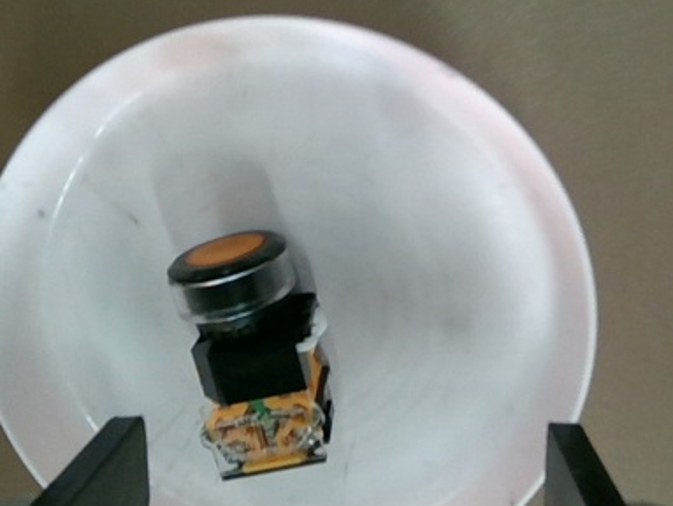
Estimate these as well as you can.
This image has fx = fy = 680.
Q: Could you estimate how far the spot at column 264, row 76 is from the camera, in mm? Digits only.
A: 199
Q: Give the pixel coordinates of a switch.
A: column 245, row 336
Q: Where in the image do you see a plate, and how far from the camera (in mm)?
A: column 535, row 224, 202 mm
